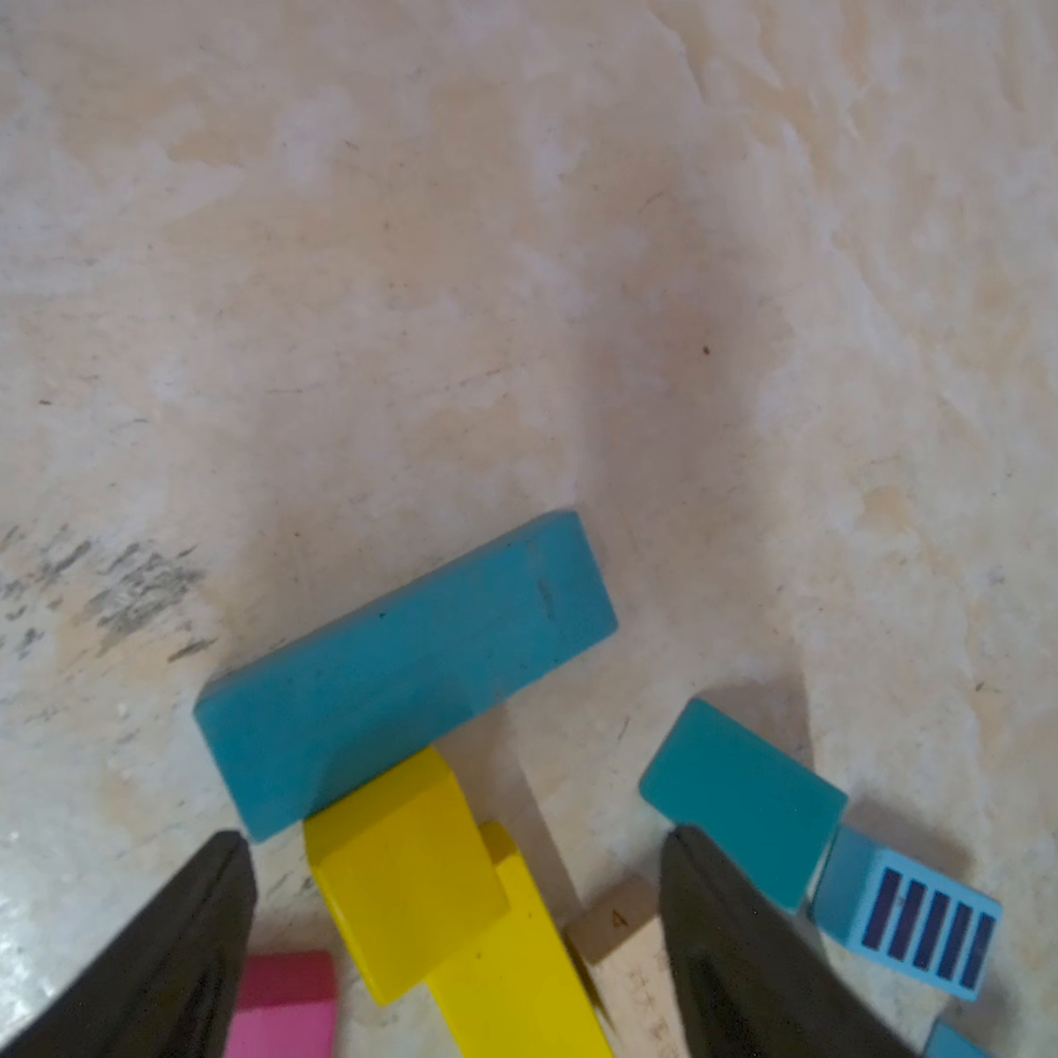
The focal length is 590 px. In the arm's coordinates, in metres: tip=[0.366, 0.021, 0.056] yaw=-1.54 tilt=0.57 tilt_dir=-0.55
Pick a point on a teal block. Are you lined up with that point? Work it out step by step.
Teal block: at (723, 784)
Going straight down, the gripper lands at: (423, 810)
Offset right in the image ≈ 0.084 m
Offset up in the image ≈ -0.013 m (measured in the arm's xy plane; from this camera angle, the point appears above the landing spot)
Image right, in the arm's axes = (cos(yaw), sin(yaw)) = (cos(-1.54), sin(-1.54)) = (0.031, -1.000)
Image up, in the arm's axes = (-sin(yaw), cos(yaw)) = (1.000, 0.031)
Move = offset right × image right + offset up × image up = 0.084 × (0.031, -1.000) + (-0.013) × (1.000, 0.031) = (-0.010, -0.084) m
Goal = tip + move = (0.366, 0.021) + (-0.010, -0.084) = (0.356, -0.063) m
Length of the move = √((-0.010)² + (-0.084)²) = 0.085 m
Lined up (within 0.02 m)? 0.085 ≥ 0.02, so no
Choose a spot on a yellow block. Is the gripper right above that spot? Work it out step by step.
Yellow block: at (400, 861)
Going straight down, the gripper lands at: (423, 810)
Offset right in the image ≈ -0.004 m
Offset up in the image ≈ -0.008 m
Image right, in the arm's axes = (cos(yaw), sin(yaw)) = (cos(-1.54), sin(-1.54)) = (0.031, -1.000)
Image up, in the arm's axes = (-sin(yaw), cos(yaw)) = (1.000, 0.031)
Move = offset right × image right + offset up × image up = -0.004 × (0.031, -1.000) + (-0.008) × (1.000, 0.031) = (-0.008, 0.004) m
Goal = tip + move = (0.366, 0.021) + (-0.008, 0.004) = (0.358, 0.025) m
Length of the move = √((-0.008)² + 0.004²) = 0.009 m
Lined up (within 0.02 m)? 0.009 < 0.02, so yes
